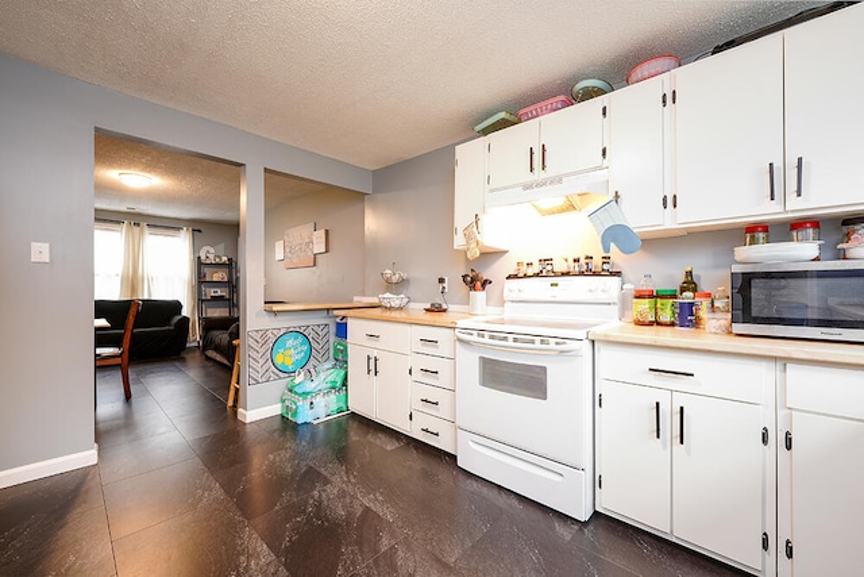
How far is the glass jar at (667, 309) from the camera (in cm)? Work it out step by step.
Edges: (665, 288), (665, 325)
True size ≈ 19.6 cm
Apparent size = 325 - 288 = 37 px
Focal length ≈ 340 px
Distance = focal length · true size / apparent size = 340 · 19.6 / 37 = 180.1 cm
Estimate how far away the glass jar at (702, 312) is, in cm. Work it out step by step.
Edges: (703, 291), (703, 328)
True size ≈ 18.5 cm
Apparent size = 328 - 291 = 37 px
Distance = focal length · true size / apparent size = 340 · 18.5 / 37 = 170.0 cm
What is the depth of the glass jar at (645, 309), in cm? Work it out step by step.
Edges: (643, 288), (644, 325)
True size ≈ 19.9 cm
Apparent size = √((644 - 643)² + (325 - 288)²) = 37 px
Distance = focal length · true size / apparent size = 340 · 19.9 / 37 = 182.9 cm
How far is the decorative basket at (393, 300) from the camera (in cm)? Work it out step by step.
Edges: (378, 298), (409, 301)
True size ≈ 29.6 cm
Apparent size = √((409 - 378)² + (301 - 298)²) = 31 px
Distance = focal length · true size / apparent size = 340 · 29.6 / 31 = 324.6 cm
